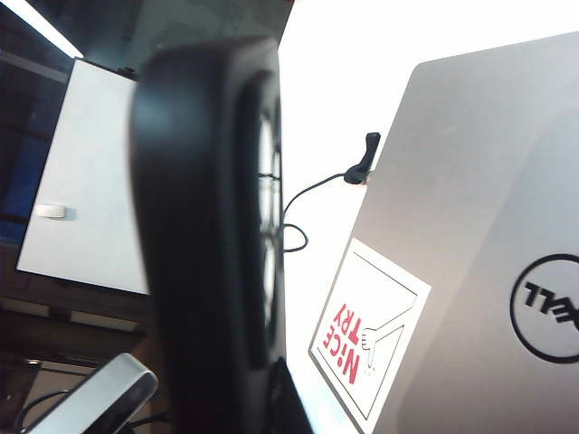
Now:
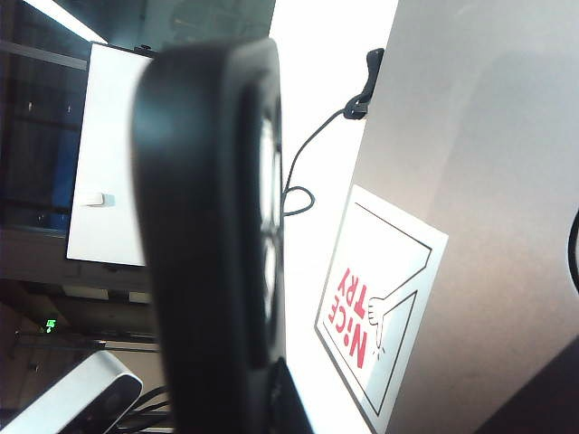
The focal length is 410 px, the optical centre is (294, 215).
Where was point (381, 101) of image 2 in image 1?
[381, 177]
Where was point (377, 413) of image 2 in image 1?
[366, 418]
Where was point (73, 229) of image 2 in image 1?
[28, 239]
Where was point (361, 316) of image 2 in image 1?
[355, 343]
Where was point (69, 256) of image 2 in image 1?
[19, 267]
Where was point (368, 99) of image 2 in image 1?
[366, 171]
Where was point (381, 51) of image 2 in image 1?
[378, 135]
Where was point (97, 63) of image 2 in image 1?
[78, 78]
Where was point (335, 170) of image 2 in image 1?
[329, 220]
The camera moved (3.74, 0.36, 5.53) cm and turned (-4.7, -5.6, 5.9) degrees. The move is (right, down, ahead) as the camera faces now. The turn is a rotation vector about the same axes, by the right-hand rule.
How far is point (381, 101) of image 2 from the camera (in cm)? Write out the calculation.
Match in image 1: (381, 177)
Lens distortion: small
Corrected for the turn = (381, 177) rotated by (4.7, 5.6, -5.9) degrees = (419, 130)
Parallax in x = 419 - 381 = 38 px
Pixels from centre = 419 - 294 = 125 px
Depth = (focal length * move right - pixels from centre * move ahead) / parallax = (410 * 3.74 - 125 * 5.53) / 38 = (1533.4 - 691.25) / 38 = 842.15 / 38 = 22.2 cm
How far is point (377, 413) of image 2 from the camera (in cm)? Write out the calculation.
Match in image 1: (366, 418)
Lens distortion: small
Corrected for the turn = (366, 418) rotated by (4.7, 5.6, -5.9) degrees = (424, 372)
Parallax in x = 424 - 377 = 47 px
Pixels from centre = 424 - 294 = 130 px
Depth = (focal length * move right - pixels from centre * move ahead) / parallax = (410 * 3.74 - 130 * 5.53) / 47 = (1533.4 - 718.9) / 47 = 814.5 / 47 = 17.3 cm
